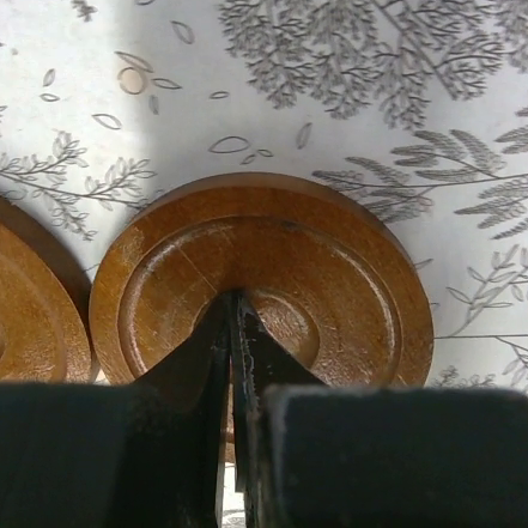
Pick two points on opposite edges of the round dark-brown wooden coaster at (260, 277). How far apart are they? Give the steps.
Real span ≈ 9.8 cm
Edges: (96, 277), (419, 281)
Span in the image = sqrt((419 - 96)^2 + (281 - 277)^2) = 323 px
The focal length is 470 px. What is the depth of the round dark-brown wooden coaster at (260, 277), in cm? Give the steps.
Depth = focal length * real span / span in the image = 470 * 9.8 / 323 = 14.3 cm
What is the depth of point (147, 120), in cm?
13.3
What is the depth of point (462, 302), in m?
0.14
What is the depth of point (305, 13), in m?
0.12
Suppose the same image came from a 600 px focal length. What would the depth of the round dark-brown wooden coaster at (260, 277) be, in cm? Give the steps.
Depth = focal length * real span / span in the image = 600 * 9.8 / 323 = 18.2 cm
